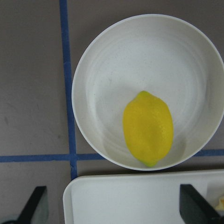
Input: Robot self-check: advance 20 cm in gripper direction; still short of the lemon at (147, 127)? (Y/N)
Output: N
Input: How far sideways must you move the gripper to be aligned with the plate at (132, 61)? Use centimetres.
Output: right by 3.7 cm
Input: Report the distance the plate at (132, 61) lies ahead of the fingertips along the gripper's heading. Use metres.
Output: 0.145 m
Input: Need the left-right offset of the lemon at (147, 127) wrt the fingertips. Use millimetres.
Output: right by 47 mm
